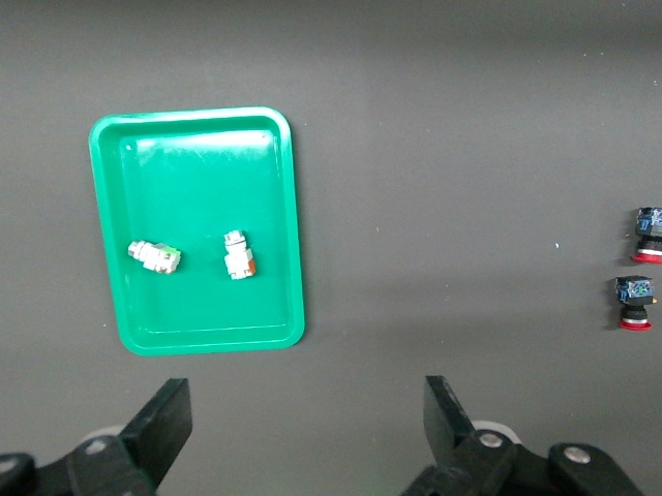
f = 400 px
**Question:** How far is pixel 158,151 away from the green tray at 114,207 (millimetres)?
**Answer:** About 98 millimetres.

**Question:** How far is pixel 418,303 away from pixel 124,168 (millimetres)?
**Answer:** About 460 millimetres.

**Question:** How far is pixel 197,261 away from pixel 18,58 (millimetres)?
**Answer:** About 354 millimetres.

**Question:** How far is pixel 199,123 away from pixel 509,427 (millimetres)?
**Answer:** About 649 millimetres.

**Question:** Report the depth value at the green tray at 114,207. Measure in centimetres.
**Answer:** About 54.5 centimetres.

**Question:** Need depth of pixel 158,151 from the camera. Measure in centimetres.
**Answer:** About 55.1 centimetres.

